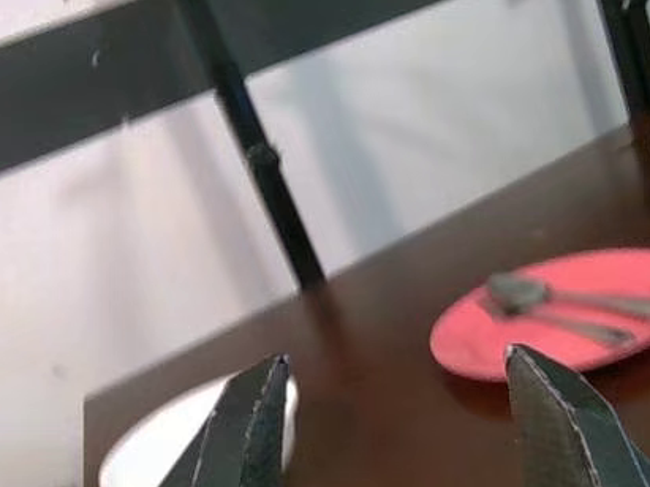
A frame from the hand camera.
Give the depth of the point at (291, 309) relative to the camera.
80.3 cm.
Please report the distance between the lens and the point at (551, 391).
8.9 cm.
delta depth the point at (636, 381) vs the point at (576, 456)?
31.2 cm.
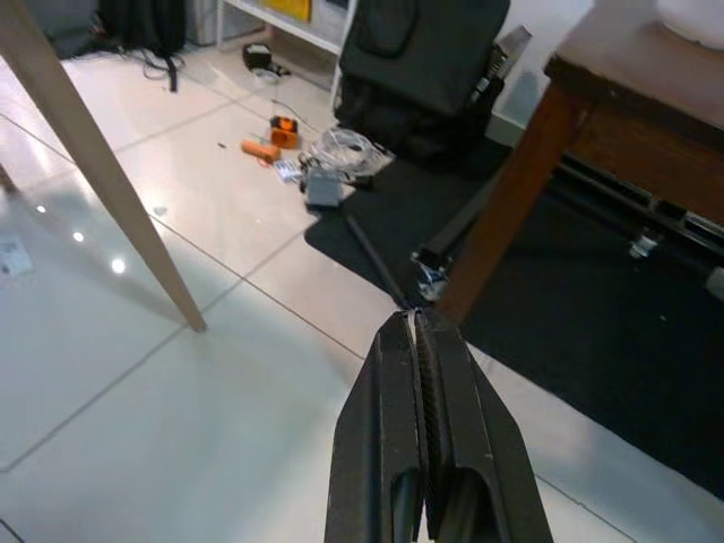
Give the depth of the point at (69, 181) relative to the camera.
109.1 cm.
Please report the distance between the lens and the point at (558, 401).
95.8 cm.
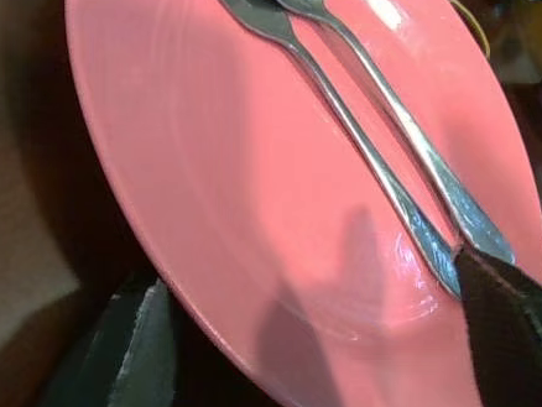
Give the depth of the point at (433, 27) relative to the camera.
21.8 cm.
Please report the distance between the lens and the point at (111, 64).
9.5 cm.
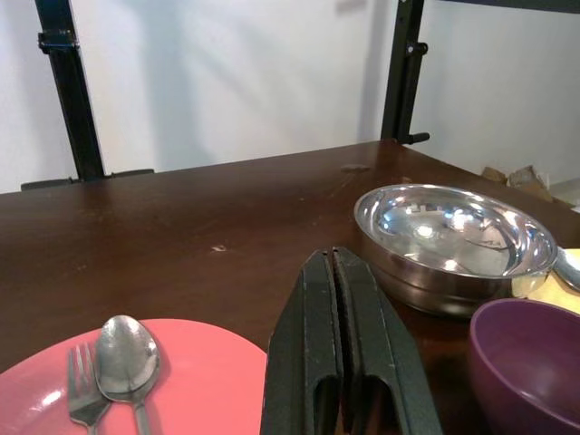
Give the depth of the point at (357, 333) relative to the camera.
7.2 cm.
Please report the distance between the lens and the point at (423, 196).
39.7 cm.
